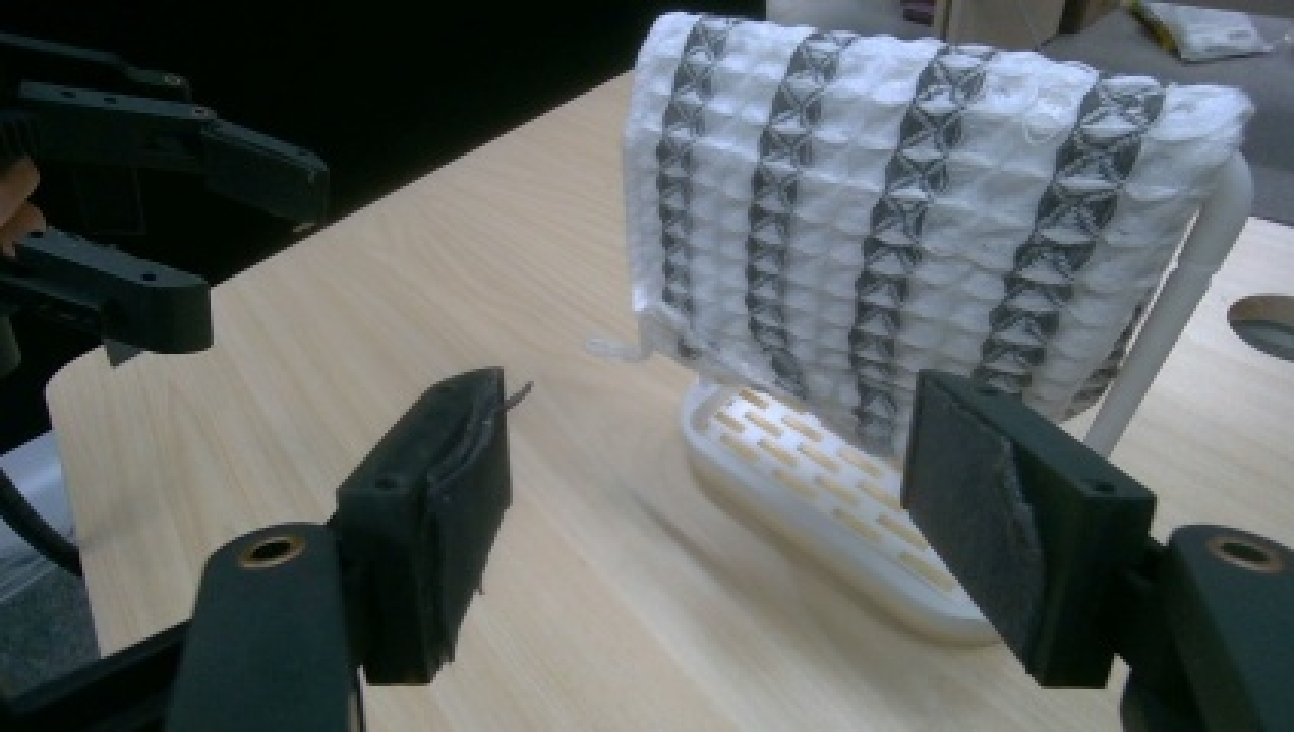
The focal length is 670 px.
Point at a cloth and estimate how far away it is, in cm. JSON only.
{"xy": [914, 202], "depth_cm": 15.5}
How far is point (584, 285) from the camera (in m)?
0.431
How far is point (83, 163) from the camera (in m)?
0.213
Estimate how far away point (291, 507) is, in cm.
34.4
